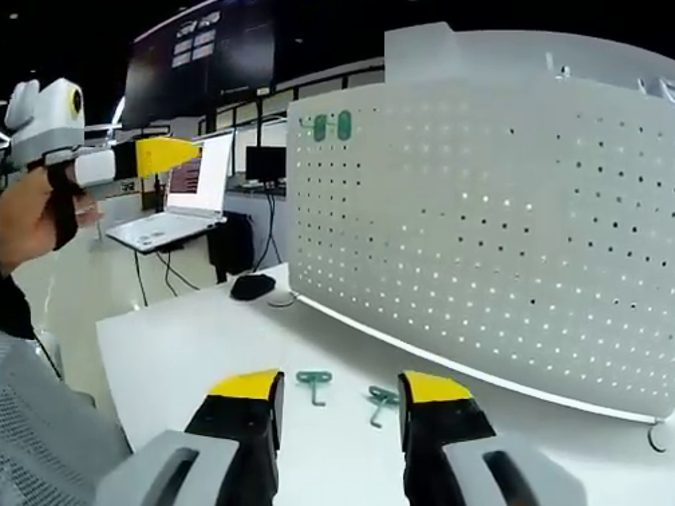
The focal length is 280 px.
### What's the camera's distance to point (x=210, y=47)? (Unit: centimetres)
~53.2 centimetres

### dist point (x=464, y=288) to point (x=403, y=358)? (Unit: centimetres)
~13.5 centimetres

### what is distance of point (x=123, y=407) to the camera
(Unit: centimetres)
~23.3 centimetres

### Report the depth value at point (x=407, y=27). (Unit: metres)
~2.326 metres

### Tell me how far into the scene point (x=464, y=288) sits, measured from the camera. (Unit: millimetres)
~318 millimetres

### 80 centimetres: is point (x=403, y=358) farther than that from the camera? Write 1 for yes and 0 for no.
0

